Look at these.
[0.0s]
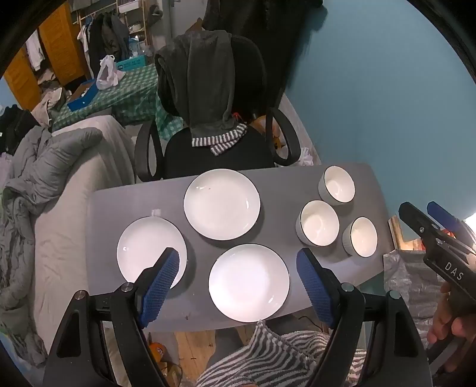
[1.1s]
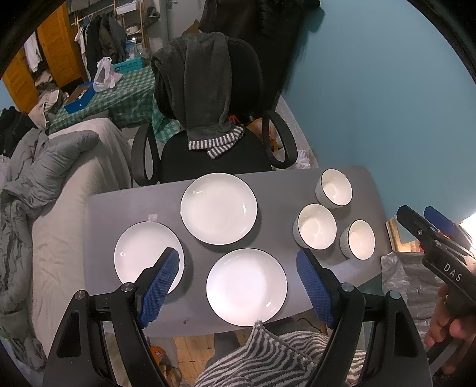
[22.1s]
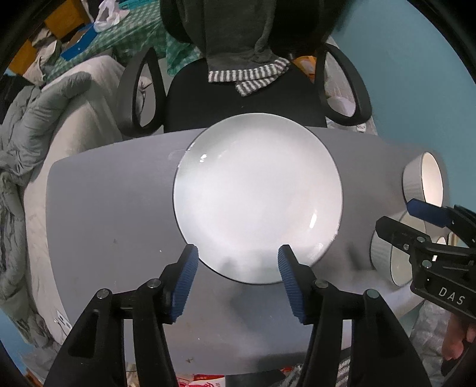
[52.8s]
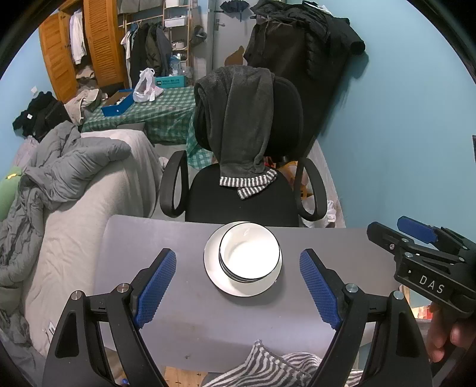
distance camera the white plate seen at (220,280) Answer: 0.375 metres
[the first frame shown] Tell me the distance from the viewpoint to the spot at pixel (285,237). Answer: 0.441 metres
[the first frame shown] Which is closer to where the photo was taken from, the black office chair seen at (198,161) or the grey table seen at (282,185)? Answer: the grey table
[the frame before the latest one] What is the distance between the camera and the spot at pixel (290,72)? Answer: 0.477 metres
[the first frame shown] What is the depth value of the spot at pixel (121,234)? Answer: 0.371 metres
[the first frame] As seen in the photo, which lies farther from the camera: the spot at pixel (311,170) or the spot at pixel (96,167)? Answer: the spot at pixel (96,167)
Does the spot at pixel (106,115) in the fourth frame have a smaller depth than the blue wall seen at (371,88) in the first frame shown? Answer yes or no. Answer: no
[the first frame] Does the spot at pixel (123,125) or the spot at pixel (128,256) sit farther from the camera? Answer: the spot at pixel (123,125)
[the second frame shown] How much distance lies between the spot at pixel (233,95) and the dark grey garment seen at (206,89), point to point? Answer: 0.125 metres
